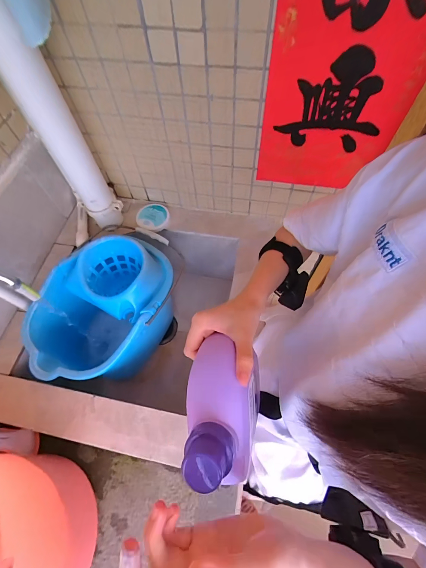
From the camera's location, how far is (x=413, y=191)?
0.760 ft

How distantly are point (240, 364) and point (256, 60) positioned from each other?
0.497 metres

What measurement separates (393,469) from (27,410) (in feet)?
2.098

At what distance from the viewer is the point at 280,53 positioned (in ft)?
1.433

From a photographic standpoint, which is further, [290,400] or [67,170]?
[67,170]

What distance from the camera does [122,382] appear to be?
0.801 m

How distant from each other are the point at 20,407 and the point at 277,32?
0.821m

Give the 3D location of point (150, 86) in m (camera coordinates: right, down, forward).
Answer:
(-0.123, -0.385, 0.523)

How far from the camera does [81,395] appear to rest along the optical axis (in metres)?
0.572

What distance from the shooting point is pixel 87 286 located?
2.073 ft

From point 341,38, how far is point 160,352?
2.692 ft

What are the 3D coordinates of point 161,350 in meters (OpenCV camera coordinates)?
(-0.164, 0.212, 0.852)

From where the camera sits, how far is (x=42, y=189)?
2.259ft

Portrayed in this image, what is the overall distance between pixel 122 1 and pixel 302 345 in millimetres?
591

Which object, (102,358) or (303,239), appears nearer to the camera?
(303,239)

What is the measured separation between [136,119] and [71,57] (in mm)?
145

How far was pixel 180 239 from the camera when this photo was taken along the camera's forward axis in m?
0.813

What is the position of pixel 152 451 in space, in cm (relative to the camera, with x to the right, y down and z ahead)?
(-11.7, 32.3, 51.7)

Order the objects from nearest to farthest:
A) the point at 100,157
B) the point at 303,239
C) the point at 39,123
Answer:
1. the point at 303,239
2. the point at 39,123
3. the point at 100,157

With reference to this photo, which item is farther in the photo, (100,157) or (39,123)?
(100,157)

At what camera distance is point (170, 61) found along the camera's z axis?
48.1 cm

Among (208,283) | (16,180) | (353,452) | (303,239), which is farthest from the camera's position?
(208,283)

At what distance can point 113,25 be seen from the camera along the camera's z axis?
17.90 inches
